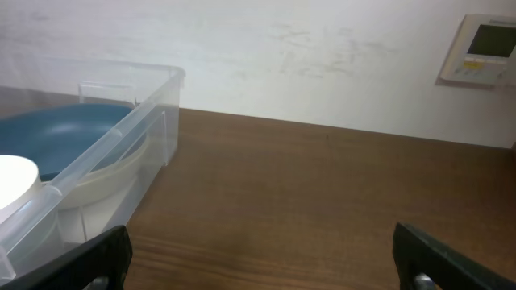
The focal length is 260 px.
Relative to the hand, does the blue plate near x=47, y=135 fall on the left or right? Left, no doubt.
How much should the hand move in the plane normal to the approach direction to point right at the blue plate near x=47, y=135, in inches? It's 12in left and 3in down in the gripper's frame.
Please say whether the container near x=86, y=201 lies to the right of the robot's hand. No.
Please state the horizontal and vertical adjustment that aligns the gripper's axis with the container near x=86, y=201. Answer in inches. To line the gripper up with the container near x=86, y=201 in its own frame, it should move 6in left and 3in down.
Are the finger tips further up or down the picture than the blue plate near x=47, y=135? The finger tips are further down in the picture.
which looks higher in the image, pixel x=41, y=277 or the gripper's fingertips In the image, the gripper's fingertips appear higher than pixel x=41, y=277.
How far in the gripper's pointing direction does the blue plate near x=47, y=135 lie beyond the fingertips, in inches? 11in in the pointing direction.
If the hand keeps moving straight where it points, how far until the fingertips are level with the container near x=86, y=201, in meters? Estimated 0.13m.
